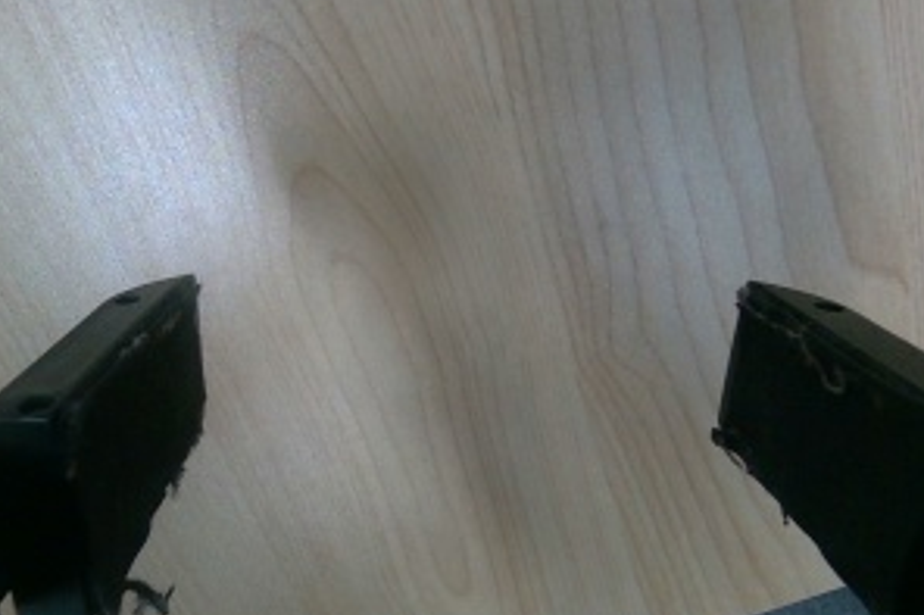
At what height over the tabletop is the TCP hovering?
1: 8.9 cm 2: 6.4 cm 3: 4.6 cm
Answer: 3
